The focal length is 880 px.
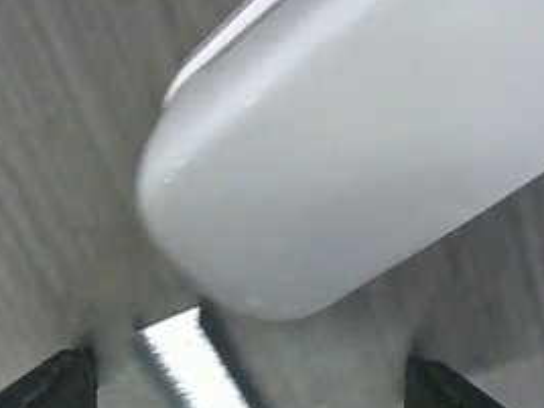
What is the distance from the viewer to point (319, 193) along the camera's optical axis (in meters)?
0.093

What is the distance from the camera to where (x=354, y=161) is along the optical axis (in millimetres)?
90

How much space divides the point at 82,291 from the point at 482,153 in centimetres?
7.8

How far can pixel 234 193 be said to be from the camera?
9.4cm

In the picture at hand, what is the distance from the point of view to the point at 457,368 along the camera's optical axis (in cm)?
14.9

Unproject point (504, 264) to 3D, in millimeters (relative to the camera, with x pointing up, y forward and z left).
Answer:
(-10, 141, -37)

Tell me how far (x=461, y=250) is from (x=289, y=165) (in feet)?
0.189

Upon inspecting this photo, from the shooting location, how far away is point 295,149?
0.090m

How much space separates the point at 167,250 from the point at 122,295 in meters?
0.045

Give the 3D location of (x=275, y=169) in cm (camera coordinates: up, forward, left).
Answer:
(0.3, 9.2, 0.0)

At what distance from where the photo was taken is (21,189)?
13.6 cm

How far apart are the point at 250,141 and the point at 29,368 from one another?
79mm

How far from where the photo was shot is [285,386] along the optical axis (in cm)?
15.1

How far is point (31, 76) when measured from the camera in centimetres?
12.9

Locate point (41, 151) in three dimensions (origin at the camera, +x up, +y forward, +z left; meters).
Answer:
(0.008, 0.133, 0.035)

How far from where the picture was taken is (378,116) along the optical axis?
87 millimetres
